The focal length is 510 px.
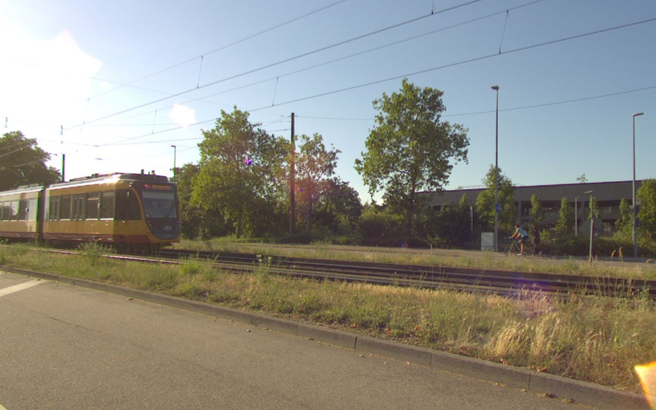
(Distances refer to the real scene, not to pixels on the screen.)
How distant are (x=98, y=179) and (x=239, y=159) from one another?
2879 cm

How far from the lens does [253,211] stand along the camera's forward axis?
49.7 m

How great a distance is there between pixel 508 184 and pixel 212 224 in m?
40.6

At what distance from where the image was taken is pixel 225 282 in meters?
10.6

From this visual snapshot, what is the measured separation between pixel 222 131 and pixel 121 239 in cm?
3092

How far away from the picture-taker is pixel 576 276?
40.4 ft

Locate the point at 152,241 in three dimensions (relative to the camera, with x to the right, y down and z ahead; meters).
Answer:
(-7.43, 1.49, 21.86)

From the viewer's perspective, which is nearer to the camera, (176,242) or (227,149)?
(176,242)

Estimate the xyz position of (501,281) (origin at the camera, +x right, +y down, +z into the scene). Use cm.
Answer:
(450, 193, 1292)

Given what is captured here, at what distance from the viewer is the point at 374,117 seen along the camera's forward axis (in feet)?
113

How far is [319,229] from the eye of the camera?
5285cm

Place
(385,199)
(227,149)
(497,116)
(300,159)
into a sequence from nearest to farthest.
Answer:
(497,116), (385,199), (300,159), (227,149)

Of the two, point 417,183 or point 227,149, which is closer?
point 417,183

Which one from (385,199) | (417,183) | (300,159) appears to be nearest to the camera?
(417,183)

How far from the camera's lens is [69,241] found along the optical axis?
27741 mm

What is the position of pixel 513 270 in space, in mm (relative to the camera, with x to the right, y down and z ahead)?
(5134, 1747, 13795)

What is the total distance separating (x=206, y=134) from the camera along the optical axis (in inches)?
2094

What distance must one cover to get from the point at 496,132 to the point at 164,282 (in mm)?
26359

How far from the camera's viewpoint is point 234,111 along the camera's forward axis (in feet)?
174

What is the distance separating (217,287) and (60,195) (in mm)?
23291

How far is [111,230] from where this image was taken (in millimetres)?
24271

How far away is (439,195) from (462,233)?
9.46 ft

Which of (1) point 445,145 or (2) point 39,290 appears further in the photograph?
(1) point 445,145
